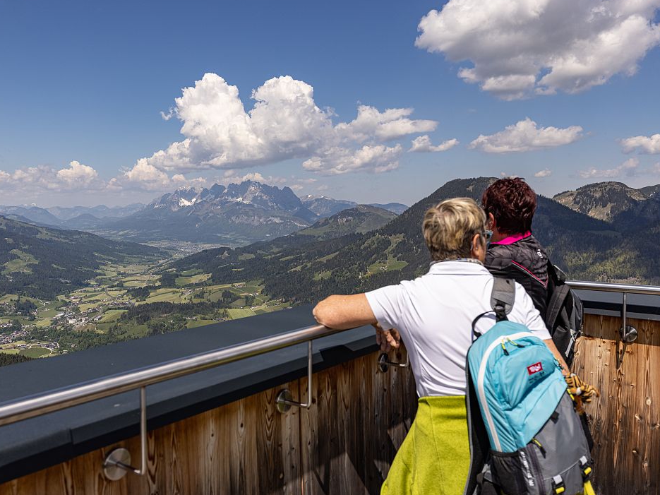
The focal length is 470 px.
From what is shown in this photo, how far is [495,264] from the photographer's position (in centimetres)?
214

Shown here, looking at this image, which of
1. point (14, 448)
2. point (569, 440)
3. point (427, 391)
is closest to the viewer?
point (14, 448)

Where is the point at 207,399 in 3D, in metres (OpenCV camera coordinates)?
(-0.44, 0.55, 1.69)

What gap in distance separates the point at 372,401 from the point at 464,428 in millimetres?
1023

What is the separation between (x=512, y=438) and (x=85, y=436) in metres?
1.26

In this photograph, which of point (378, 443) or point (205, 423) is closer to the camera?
point (205, 423)

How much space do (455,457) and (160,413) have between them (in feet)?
3.34

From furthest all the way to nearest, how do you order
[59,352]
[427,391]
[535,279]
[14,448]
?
[59,352] > [535,279] > [427,391] > [14,448]

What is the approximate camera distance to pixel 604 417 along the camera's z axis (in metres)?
3.33

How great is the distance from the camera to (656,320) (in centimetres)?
305

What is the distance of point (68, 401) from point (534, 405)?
130cm

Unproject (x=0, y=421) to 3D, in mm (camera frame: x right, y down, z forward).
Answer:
(-747, 394, 1071)

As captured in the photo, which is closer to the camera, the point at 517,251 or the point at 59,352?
the point at 517,251

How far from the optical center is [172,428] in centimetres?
171

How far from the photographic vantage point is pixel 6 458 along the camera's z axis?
1207 mm

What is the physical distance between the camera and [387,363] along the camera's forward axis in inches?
104

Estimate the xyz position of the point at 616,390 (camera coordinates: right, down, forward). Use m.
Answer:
(1.99, 1.00, 3.25)

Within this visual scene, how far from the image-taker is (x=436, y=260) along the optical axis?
1.75m

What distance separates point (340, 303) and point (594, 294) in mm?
2593

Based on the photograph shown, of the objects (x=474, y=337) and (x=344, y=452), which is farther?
(x=344, y=452)

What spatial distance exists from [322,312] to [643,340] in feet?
8.17

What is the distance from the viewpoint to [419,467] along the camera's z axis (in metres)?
1.73

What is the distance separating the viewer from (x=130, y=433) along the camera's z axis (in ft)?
4.88
